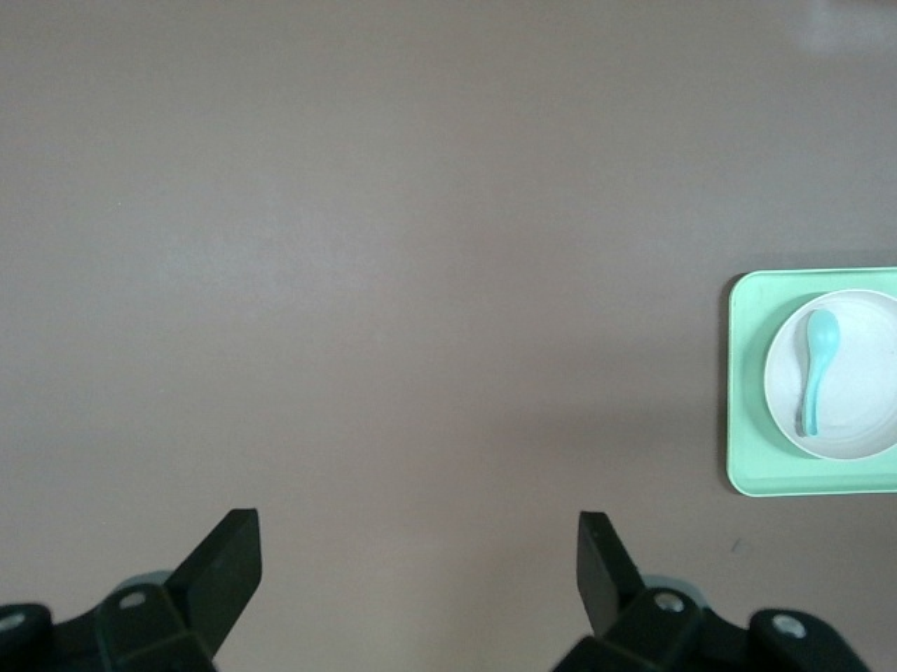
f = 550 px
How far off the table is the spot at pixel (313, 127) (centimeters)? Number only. 0.0
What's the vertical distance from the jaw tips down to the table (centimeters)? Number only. 47.0
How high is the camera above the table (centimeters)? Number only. 62.9
